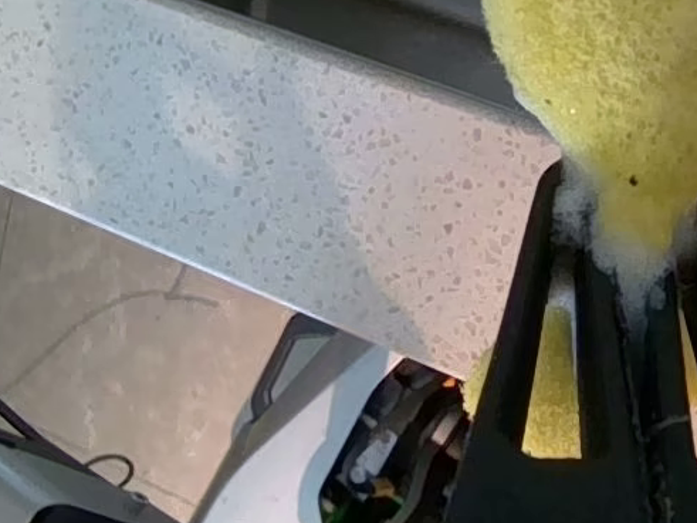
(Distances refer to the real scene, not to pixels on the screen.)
Between the point at (x=416, y=483) and the point at (x=98, y=280), the distance is 761 mm.
Between the point at (x=90, y=336) and the point at (x=207, y=337), the distance is 226 mm.
Between the point at (x=259, y=171) and the point at (x=226, y=114), the distance is 26 mm.
